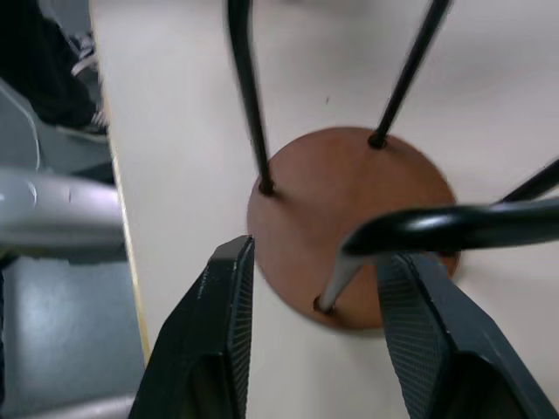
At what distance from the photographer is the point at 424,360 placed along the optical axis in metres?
0.07

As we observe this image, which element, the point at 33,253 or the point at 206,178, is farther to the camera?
the point at 33,253

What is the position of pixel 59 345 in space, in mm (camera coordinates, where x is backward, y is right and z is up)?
(-902, -575, -364)

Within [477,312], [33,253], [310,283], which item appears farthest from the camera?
[33,253]

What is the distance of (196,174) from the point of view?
7.81 inches

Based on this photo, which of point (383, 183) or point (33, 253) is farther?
point (33, 253)

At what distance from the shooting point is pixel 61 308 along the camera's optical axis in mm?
934

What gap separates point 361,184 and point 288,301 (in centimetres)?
7.3

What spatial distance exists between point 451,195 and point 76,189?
340 mm

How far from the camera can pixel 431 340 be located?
62 millimetres

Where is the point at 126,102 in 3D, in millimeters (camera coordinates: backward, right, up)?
(-218, -96, 69)

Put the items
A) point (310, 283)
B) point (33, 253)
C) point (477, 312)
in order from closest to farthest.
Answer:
point (477, 312) → point (310, 283) → point (33, 253)

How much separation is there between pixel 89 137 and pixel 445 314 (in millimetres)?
1218

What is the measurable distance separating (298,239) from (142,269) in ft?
0.28

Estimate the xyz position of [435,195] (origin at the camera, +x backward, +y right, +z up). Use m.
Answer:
(-0.180, 0.085, 0.007)

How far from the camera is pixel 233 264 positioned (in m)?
0.07

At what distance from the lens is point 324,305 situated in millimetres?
157

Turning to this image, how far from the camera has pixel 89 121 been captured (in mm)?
1032

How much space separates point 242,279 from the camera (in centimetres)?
7.3

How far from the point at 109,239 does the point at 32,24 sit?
33.36 inches

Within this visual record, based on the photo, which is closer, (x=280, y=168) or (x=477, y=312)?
(x=477, y=312)

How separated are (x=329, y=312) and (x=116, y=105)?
0.595 ft

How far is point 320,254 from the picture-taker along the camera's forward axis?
17.3 centimetres
